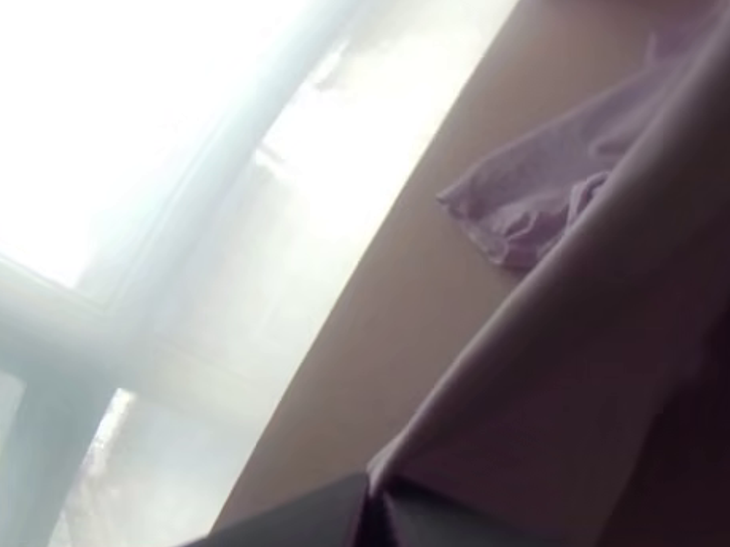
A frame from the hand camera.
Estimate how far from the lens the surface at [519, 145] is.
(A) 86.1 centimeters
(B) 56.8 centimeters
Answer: B
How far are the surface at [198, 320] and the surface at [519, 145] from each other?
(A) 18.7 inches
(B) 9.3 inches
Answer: A
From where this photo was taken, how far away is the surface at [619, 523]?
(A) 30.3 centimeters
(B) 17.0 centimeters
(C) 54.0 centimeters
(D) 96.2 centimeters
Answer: A
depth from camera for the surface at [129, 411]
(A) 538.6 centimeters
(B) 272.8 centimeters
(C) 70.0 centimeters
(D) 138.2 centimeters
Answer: C
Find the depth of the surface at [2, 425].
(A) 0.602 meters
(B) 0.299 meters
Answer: A
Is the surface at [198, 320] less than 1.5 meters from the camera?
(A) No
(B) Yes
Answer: B
